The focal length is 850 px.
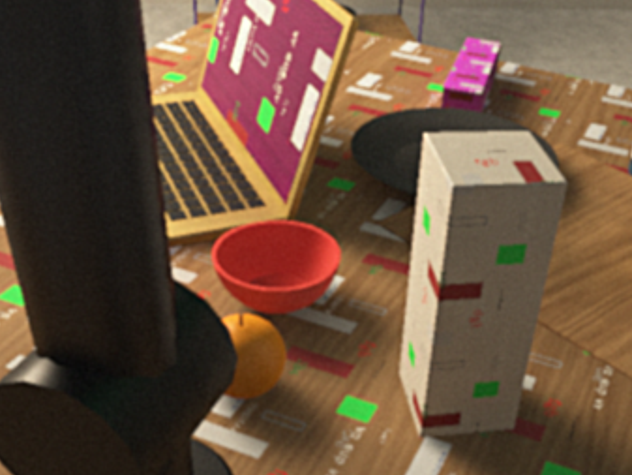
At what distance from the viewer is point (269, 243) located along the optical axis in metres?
0.755

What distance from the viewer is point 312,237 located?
2.447 feet

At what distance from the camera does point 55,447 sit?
0.414 metres

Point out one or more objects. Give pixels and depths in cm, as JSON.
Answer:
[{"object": "box", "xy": [471, 76], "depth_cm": 106.8}, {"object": "bowl", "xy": [276, 265], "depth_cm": 75.5}]

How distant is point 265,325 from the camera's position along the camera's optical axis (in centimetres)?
61.0

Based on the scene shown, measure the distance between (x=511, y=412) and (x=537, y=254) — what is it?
0.442 feet

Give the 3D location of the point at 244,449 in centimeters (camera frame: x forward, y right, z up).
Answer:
(57.9, -4.9, -14.6)

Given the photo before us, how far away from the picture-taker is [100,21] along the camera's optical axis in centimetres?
32.8

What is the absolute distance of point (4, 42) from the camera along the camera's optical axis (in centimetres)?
32.3

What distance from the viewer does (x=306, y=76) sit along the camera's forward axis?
0.807 m

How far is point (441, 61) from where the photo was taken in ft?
4.016

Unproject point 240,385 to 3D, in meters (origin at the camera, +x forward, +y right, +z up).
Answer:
(0.593, -0.052, -0.104)

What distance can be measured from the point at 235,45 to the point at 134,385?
0.627 meters
